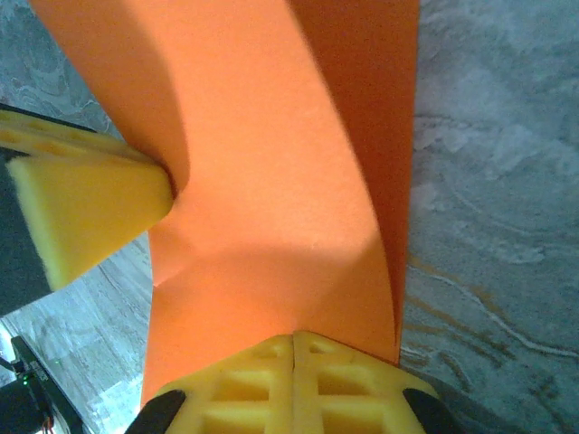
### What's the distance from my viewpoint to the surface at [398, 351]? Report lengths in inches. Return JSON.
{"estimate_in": 2.9}

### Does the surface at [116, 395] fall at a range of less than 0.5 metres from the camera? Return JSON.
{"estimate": true}

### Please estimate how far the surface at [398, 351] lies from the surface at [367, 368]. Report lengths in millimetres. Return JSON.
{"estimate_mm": 8}

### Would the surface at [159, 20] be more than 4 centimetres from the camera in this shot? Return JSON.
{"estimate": true}

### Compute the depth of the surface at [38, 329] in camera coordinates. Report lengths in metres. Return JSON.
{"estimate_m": 0.351}

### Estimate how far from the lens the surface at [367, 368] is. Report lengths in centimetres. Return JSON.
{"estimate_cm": 7.1}

